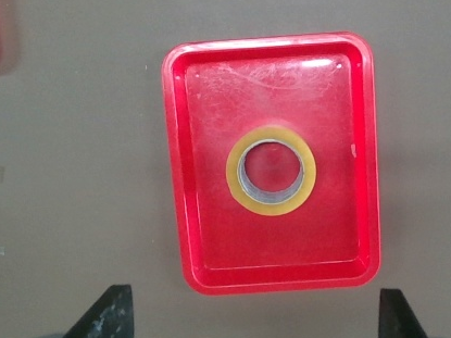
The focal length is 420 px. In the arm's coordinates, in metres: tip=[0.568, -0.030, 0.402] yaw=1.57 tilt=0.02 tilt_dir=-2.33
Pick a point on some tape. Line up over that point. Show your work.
Tape: pixel (271, 170)
Where the gripper would land: (280, 157)
Offset right in the picture ≈ -0.013 m
Offset up in the picture ≈ -0.017 m
Picture right, in the arm's axes = (cos(yaw), sin(yaw)) = (cos(1.57), sin(1.57)) = (0.001, 1.000)
Picture up, in the arm's axes = (-sin(yaw), cos(yaw)) = (-1.000, 0.001)
Move = offset right × picture right + offset up × picture up = -0.013 × (0.001, 1.000) + (-0.017) × (-1.000, 0.001) = (0.017, -0.013) m
Goal = tip + move = (0.568, -0.030) + (0.017, -0.013) = (0.585, -0.043) m
Length of the move = √(0.017² + (-0.013)²) = 0.021 m
Already lined up (within 0.02 m)? 0.021 ≥ 0.02, so no
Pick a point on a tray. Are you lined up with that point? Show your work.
Tray: pixel (188, 242)
Where the gripper would land: (280, 157)
Offset right in the picture ≈ -0.126 m
Offset up in the picture ≈ -0.110 m
Picture right, in the arm's axes = (cos(yaw), sin(yaw)) = (cos(1.57), sin(1.57)) = (0.001, 1.000)
Picture up, in the arm's axes = (-sin(yaw), cos(yaw)) = (-1.000, 0.001)
Move = offset right × picture right + offset up × picture up = -0.126 × (0.001, 1.000) + (-0.110) × (-1.000, 0.001) = (0.110, -0.126) m
Goal = tip + move = (0.568, -0.030) + (0.110, -0.126) = (0.678, -0.156) m
Length of the move = √(0.110² + (-0.126)²) = 0.167 m
Lined up (within 0.02 m)? 0.167 ≥ 0.02, so no
